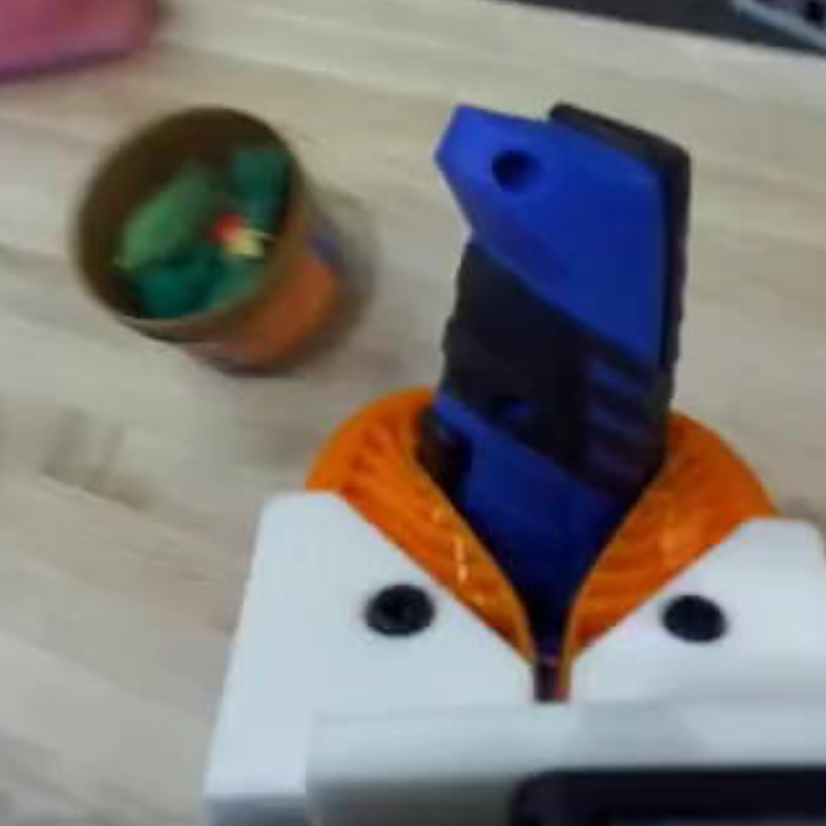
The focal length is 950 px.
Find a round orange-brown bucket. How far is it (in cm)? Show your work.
Pixel: (244, 332)
Edges: (88, 181), (340, 282)
Size in pixels = √((340 − 88)² + (282 − 181)²) = 271 px
Physical size ≈ 15.3 cm
Depth = focal length × physical size ÷ size in pixels = 950 × 15.3 ÷ 271 = 53.6 cm
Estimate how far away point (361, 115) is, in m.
0.653
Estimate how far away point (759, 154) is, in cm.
59.6
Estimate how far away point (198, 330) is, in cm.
51.3
